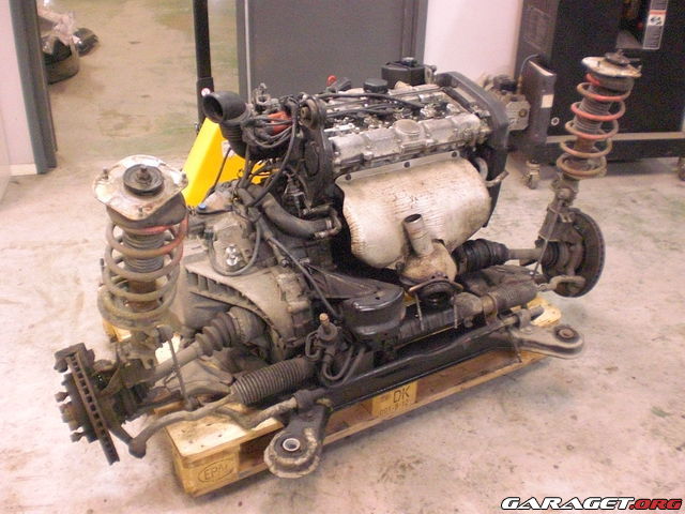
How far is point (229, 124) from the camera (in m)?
1.726
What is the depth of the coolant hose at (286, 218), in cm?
184.0
